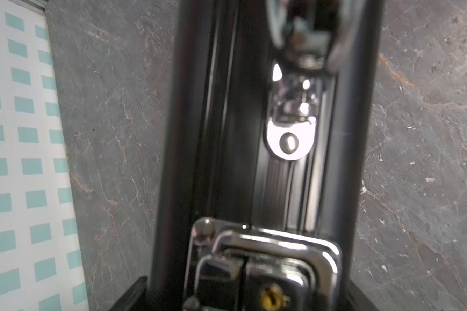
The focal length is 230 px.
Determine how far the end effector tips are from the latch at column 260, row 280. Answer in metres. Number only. 0.037
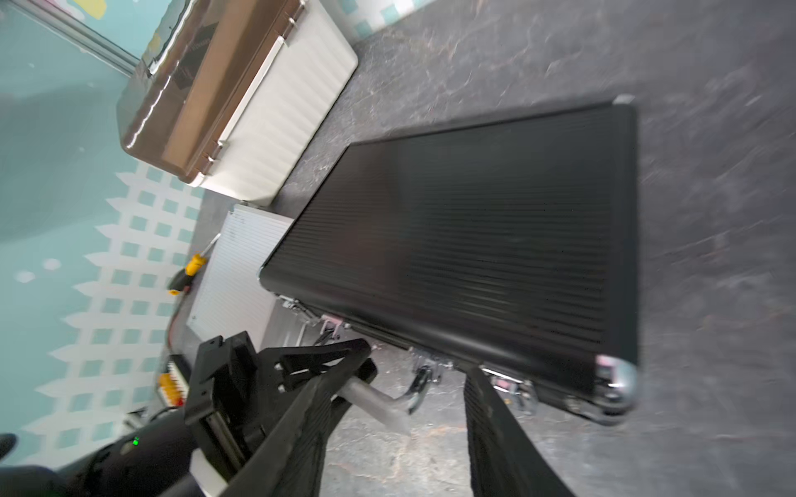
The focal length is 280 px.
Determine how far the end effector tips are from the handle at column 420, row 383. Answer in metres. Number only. 0.087
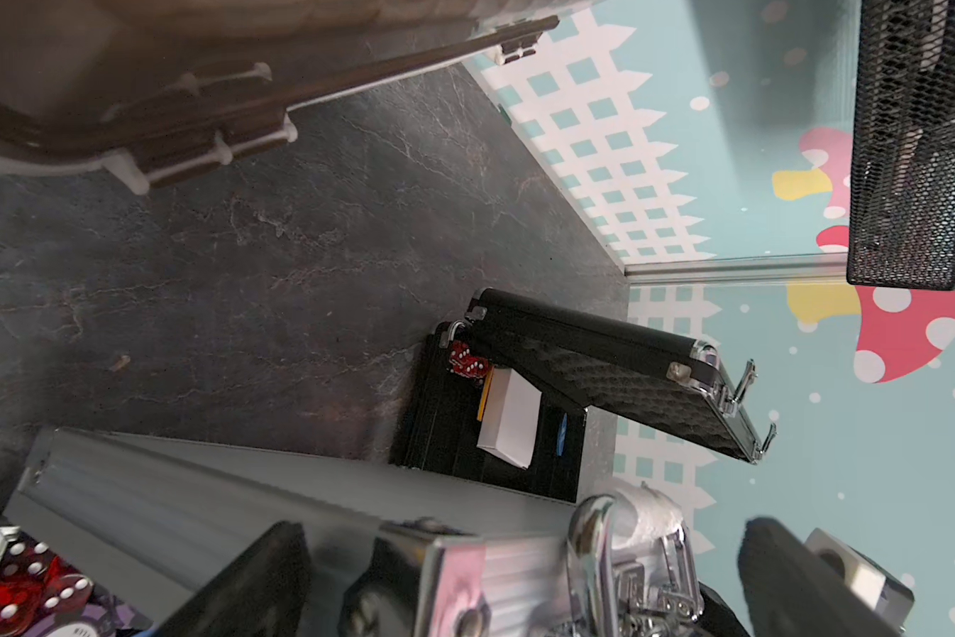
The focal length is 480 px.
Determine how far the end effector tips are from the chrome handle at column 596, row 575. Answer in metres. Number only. 0.035
